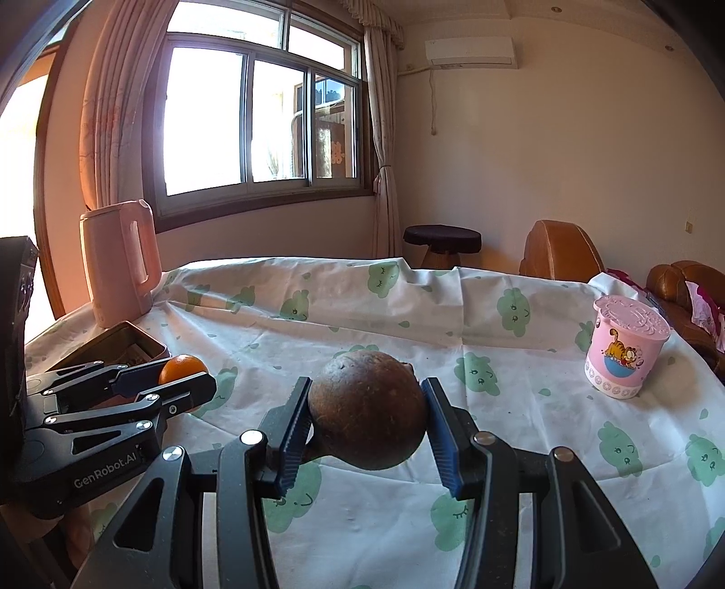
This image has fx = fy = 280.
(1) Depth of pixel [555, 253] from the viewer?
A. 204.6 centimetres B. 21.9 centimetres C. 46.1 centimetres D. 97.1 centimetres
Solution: D
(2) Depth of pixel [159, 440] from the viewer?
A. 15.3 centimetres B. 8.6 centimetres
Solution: B
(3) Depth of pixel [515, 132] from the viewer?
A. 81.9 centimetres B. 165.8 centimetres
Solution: B
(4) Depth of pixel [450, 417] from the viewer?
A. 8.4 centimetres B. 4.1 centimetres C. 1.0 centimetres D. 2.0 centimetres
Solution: A
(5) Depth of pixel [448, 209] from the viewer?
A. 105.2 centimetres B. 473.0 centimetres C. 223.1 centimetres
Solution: C
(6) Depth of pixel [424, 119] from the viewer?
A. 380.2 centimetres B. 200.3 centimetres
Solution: B
